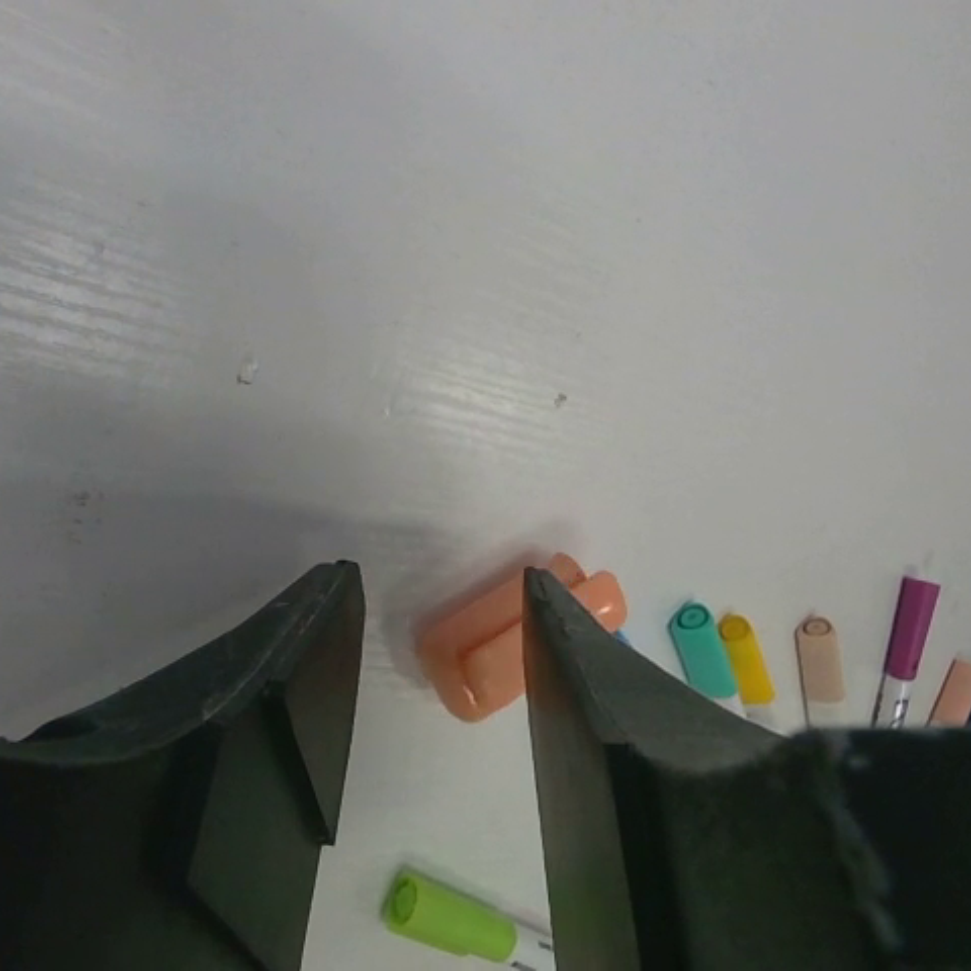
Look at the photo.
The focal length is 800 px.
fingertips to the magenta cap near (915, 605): 24.0 centimetres
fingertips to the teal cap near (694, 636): 10.4 centimetres
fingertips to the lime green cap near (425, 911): 8.6 centimetres
